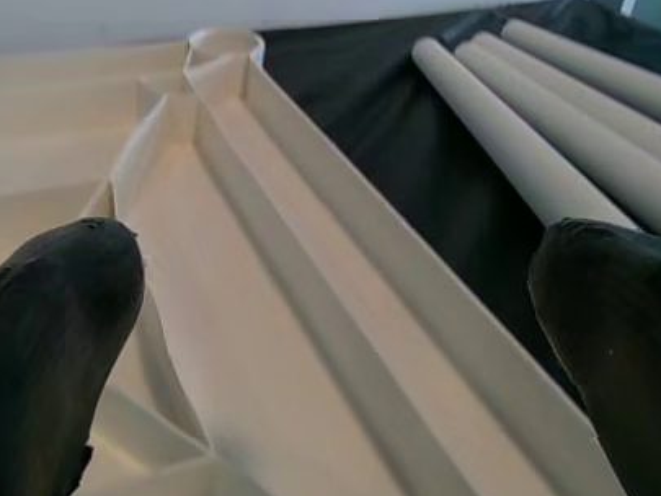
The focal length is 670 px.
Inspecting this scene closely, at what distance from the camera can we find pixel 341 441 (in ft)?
0.77

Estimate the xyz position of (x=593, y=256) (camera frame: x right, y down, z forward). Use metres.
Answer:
(0.034, 0.001, 0.089)

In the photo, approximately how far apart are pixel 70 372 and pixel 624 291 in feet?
0.22

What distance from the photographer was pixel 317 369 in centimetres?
25.7

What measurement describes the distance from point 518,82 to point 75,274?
0.47m

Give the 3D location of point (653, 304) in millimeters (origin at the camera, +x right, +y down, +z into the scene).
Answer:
(36, 6, 77)

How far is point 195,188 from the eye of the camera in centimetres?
33.9

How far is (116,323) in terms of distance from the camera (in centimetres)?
9.1

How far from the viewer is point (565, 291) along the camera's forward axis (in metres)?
0.10

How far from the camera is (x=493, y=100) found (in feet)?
1.47

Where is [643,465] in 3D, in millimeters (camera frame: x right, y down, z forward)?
(36, 25, 82)

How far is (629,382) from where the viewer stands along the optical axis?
8.3 centimetres

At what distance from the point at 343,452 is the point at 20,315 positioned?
17.9 centimetres

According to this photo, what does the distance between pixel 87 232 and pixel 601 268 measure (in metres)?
0.07

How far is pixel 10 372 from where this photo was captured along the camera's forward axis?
0.212 ft

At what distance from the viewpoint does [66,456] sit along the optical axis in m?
0.08

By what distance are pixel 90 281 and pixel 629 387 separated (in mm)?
67

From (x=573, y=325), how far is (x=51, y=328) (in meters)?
0.07
